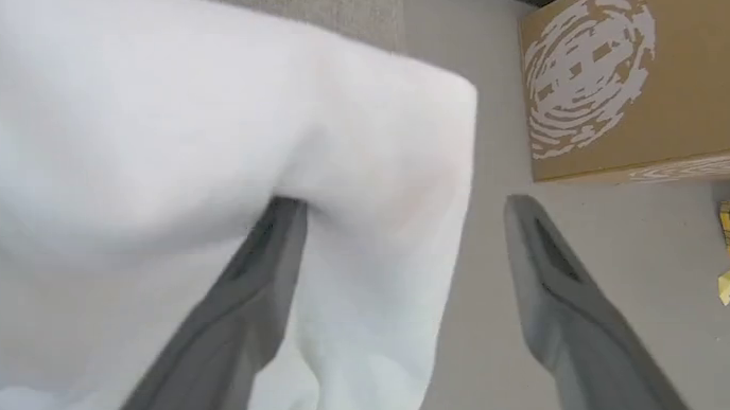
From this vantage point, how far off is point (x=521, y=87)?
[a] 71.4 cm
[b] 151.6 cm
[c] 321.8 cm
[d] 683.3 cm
a
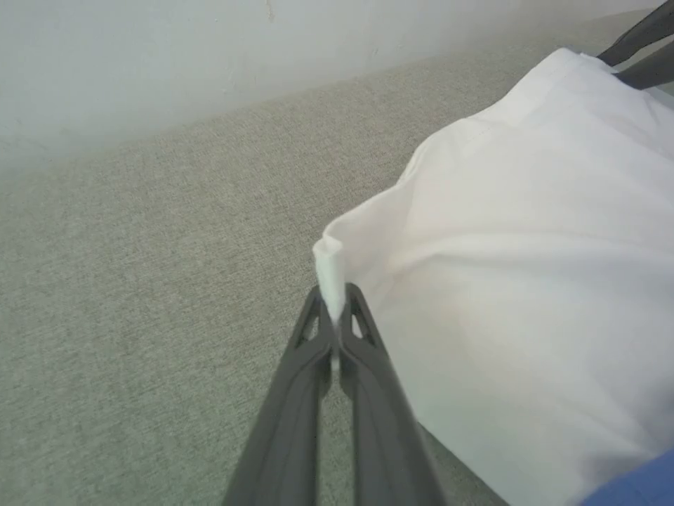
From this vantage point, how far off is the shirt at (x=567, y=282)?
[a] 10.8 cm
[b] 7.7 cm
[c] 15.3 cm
c
